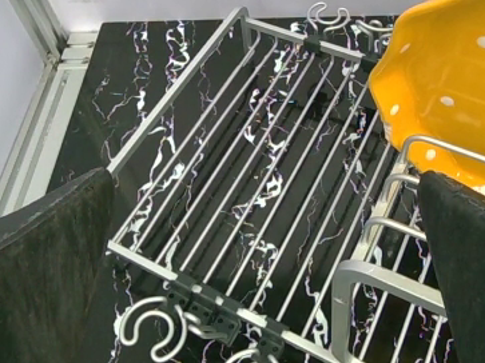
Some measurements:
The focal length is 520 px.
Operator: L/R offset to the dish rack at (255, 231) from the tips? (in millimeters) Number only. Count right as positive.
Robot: -20
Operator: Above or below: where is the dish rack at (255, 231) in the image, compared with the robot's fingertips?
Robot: below
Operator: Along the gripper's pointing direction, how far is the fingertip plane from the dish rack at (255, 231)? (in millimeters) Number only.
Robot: 168
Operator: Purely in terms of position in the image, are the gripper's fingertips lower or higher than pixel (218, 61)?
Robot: lower
